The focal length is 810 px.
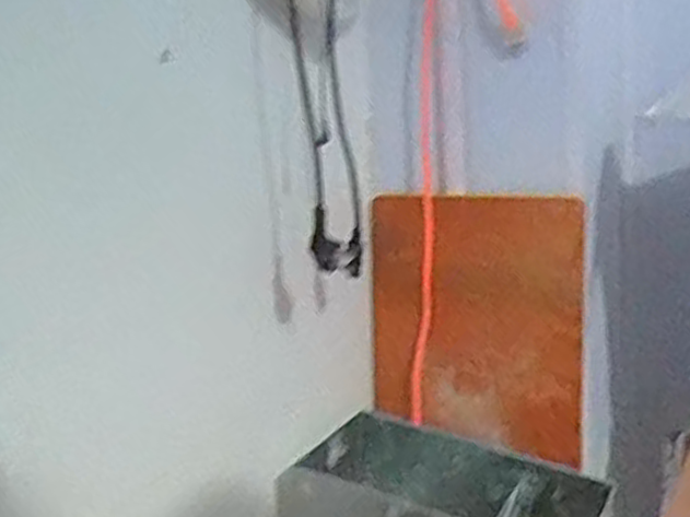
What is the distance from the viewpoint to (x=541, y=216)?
1.15 meters

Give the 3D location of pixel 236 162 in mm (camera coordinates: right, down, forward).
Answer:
(-113, -100, 844)

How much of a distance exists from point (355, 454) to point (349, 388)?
146 mm

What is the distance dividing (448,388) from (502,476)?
158 mm

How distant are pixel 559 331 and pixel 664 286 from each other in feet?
1.26

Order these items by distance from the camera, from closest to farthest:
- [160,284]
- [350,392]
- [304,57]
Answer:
[160,284], [304,57], [350,392]

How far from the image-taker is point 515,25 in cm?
109.5

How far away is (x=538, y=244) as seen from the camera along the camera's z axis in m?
1.16

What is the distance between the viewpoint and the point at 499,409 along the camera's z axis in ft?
3.77

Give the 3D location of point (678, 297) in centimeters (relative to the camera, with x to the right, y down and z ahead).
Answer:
(59.4, 7.0, 144.6)

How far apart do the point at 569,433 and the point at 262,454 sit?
1.400 ft

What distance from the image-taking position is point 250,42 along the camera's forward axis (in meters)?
0.85

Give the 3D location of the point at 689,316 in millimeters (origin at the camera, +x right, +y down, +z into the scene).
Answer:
(616, 103, 1451)

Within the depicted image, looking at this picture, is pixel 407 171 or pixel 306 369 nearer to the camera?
pixel 306 369

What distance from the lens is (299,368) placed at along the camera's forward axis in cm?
104.3

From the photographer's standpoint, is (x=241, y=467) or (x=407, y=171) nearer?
(x=241, y=467)

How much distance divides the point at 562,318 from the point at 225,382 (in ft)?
1.71

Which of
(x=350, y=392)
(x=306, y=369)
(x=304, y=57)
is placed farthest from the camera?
(x=350, y=392)

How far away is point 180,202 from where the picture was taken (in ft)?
2.43

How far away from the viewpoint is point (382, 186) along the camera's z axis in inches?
47.32

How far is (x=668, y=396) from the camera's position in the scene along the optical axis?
4.717ft

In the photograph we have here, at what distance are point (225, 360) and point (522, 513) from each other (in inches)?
15.67

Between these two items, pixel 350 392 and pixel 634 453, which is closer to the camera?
pixel 350 392
